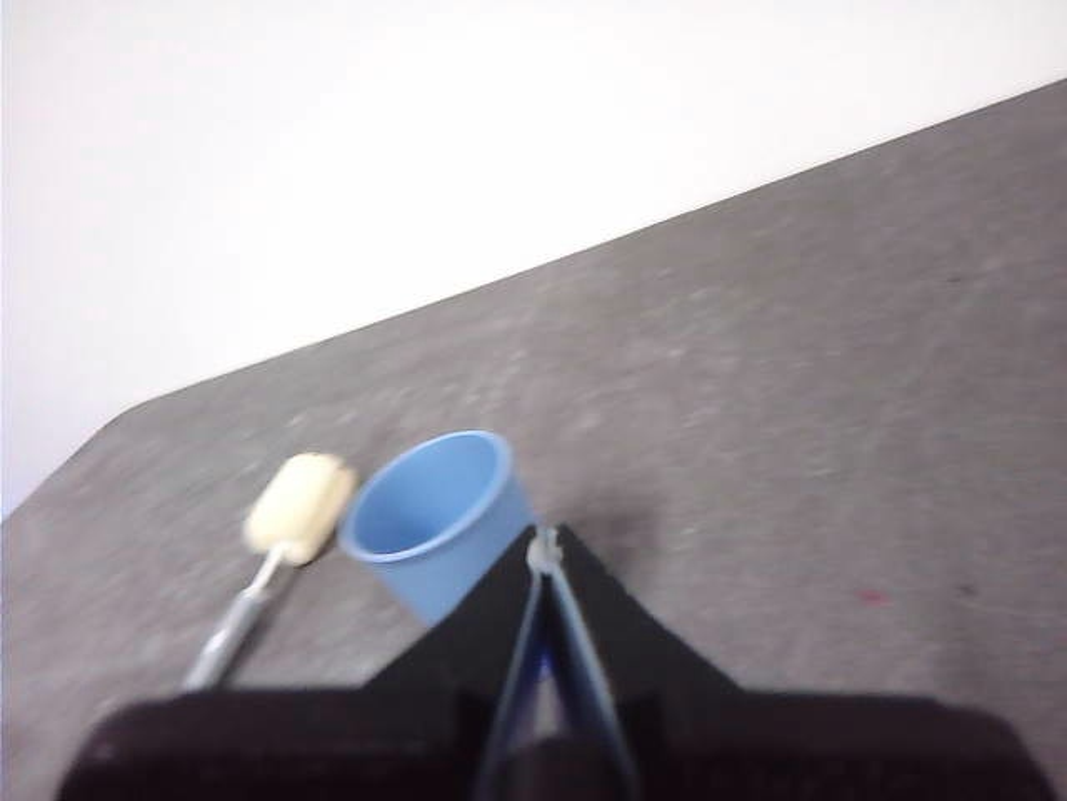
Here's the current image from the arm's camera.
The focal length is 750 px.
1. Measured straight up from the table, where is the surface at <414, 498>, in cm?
8.6 cm
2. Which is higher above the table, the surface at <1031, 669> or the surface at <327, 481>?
The surface at <327, 481>
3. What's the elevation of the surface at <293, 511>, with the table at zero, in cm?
4.4 cm
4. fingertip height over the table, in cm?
19.2 cm
